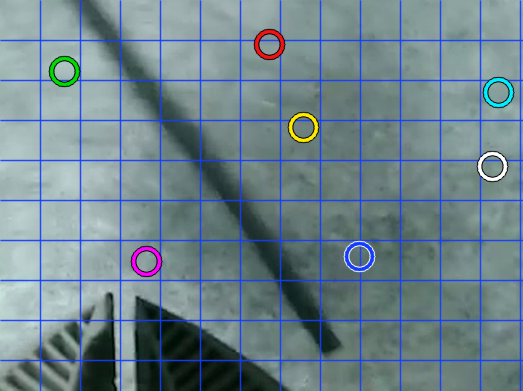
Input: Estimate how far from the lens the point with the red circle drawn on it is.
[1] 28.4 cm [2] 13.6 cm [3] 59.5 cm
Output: 2
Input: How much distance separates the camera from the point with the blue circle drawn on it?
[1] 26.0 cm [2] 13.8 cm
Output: 2
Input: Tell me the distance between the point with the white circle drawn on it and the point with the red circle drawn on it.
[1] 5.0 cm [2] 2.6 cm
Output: 1
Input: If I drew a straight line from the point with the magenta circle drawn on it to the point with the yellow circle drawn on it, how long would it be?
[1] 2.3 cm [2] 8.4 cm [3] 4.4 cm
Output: 3
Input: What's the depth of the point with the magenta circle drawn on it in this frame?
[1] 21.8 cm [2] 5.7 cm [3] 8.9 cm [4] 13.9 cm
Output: 4
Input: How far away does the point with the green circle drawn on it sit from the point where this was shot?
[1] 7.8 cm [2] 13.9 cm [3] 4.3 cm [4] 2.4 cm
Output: 2
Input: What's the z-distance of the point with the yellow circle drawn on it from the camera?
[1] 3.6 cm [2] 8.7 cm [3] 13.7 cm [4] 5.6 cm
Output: 3
